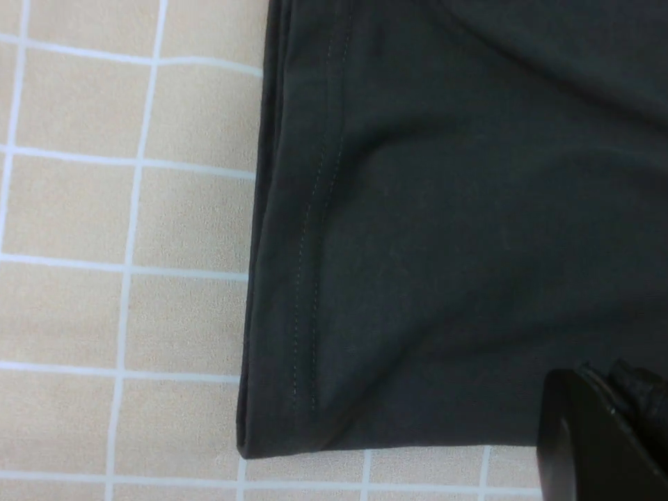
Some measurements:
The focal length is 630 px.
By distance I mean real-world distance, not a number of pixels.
The spot at x=667, y=242 lies at a distance from the spot at x=546, y=289 of about 5 centimeters.
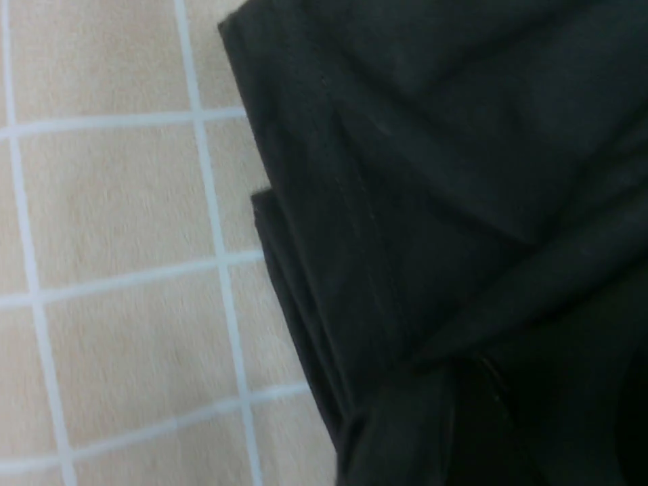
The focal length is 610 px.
The spot at x=638, y=112 lies at a distance from the spot at x=521, y=204 of about 4 centimeters.
